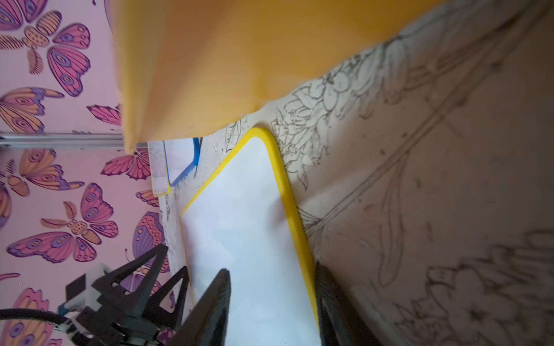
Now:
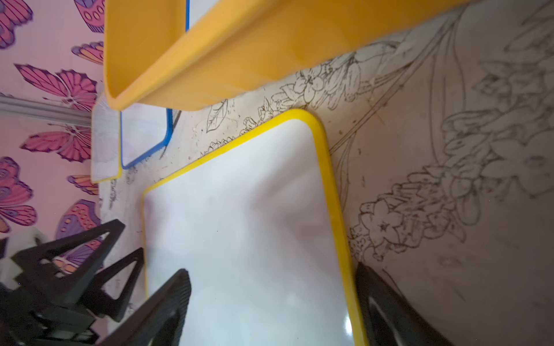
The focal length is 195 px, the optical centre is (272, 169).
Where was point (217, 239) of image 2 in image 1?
[247, 270]
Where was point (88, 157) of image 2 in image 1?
[149, 174]
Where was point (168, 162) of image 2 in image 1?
[200, 182]
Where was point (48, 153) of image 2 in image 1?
[120, 175]
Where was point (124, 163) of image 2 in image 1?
[170, 182]
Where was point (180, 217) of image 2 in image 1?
[215, 239]
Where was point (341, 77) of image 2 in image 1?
[375, 68]
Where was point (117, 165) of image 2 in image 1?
[166, 182]
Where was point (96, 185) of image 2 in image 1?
[157, 198]
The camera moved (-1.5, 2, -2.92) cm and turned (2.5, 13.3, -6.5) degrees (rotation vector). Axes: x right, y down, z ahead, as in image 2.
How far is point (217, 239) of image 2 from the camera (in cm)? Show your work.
Same point in image 1: (247, 270)
Lens distortion: small, but non-square pixels can throw off triangulation
Estimated depth ~ 17.6 cm
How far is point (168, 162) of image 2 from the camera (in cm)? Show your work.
Same point in image 1: (200, 182)
Lens distortion: small
With the camera's turn undone = (200, 182) rotated by (-2.5, -13.3, 6.5) degrees = (141, 181)
Disparity in x = 141 - 168 = -27 px
Pixels from centre = 141 - 272 = -131 px
Depth = (focal length * move right - pixels from centre * move ahead) / disparity = (195 * (-1.5) - (-131) * (-2.92)) / (-27) = (-292.5 - 382.52) / (-27) = -675.02 / (-27) = 25.0 cm
